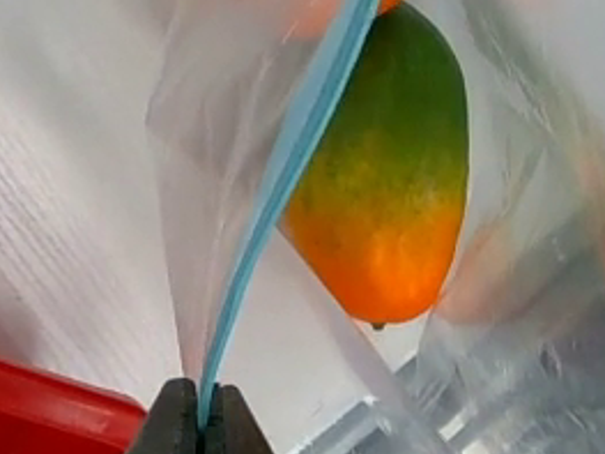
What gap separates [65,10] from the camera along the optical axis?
30.4 cm

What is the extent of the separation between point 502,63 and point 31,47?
0.708 ft

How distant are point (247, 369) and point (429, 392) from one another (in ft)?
0.320

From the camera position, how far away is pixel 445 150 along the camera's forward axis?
31.7cm

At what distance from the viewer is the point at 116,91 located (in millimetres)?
318

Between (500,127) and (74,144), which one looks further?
(500,127)

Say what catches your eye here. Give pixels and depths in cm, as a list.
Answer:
- zip-top bag [585,139]: 44.9 cm

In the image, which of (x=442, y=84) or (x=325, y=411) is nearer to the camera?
(x=442, y=84)

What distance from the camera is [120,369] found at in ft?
1.106

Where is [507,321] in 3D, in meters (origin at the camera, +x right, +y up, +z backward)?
(0.097, -0.046, -0.436)

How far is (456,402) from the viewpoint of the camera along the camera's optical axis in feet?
1.399

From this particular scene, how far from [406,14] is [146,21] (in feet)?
0.303

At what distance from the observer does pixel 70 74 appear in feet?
1.011

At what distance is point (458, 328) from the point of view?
1.384ft

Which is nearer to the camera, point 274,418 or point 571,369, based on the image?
point 274,418

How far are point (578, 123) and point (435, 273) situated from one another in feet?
0.532

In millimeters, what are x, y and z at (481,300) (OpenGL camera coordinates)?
(83, -35, -428)

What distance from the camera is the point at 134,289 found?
1.097 ft
